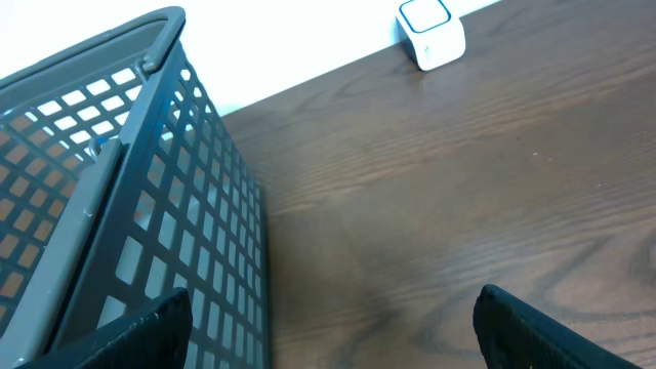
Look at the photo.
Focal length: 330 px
estimated depth of the spot at pixel (439, 195) ... 0.421 meters
estimated depth of the scanner at (431, 30) ... 0.550 meters
estimated depth of the spot at pixel (240, 253) ... 0.334 meters
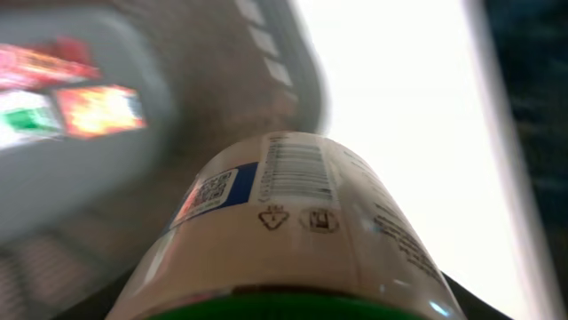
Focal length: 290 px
estimated depth of the spot at pixel (298, 47) ... 0.293 meters
estimated depth of the spot at pixel (80, 217) ... 0.338 meters
estimated depth of the spot at pixel (148, 62) ... 0.423 meters
